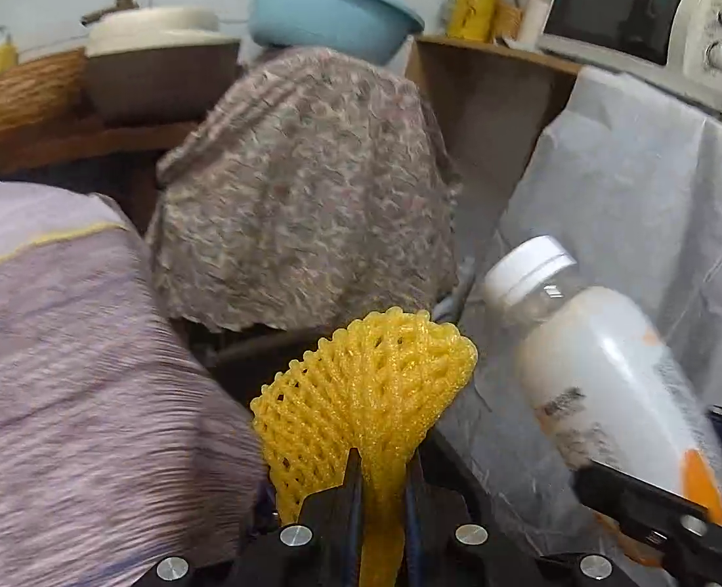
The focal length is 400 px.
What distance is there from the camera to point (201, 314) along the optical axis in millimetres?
708

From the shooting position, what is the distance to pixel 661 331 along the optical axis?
35.3 cm

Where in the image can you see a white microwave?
[652, 14]

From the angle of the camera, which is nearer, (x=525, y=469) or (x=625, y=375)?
(x=625, y=375)

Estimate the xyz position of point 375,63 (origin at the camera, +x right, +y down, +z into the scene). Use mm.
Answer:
(20, -437, 672)

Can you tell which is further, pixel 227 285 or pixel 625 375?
pixel 227 285

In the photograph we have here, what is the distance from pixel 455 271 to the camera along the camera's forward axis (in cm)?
88.8

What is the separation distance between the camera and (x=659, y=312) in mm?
358

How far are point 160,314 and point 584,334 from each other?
20.9 cm

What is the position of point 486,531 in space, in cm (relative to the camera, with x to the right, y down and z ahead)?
(2.5, 4.7, 6.7)

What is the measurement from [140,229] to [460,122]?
0.893m

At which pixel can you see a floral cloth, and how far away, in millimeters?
(304, 192), 658 millimeters

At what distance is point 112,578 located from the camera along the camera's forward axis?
0.091 metres

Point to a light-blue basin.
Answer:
(331, 14)

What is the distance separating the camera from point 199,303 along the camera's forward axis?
0.695m

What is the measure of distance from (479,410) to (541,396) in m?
0.523

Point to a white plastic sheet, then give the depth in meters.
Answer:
(665, 231), 0.351 meters

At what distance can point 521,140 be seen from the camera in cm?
85.2

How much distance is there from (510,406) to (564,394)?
47.3 centimetres

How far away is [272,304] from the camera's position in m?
0.770

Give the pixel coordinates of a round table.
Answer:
[9, 389]

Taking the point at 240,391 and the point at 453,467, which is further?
the point at 240,391
